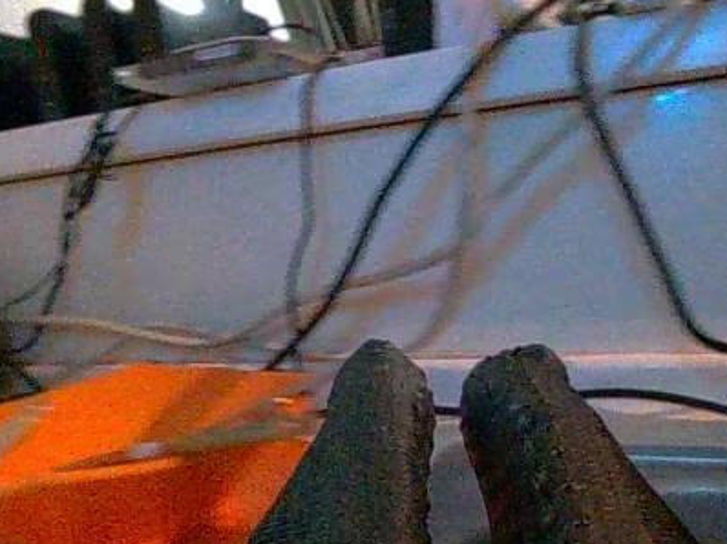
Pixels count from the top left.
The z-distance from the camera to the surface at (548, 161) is 41.8 cm.
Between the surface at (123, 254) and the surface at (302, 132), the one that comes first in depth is the surface at (302, 132).
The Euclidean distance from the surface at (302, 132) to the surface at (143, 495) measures 26.8 cm.
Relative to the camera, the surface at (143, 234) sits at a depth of 55.8 cm.
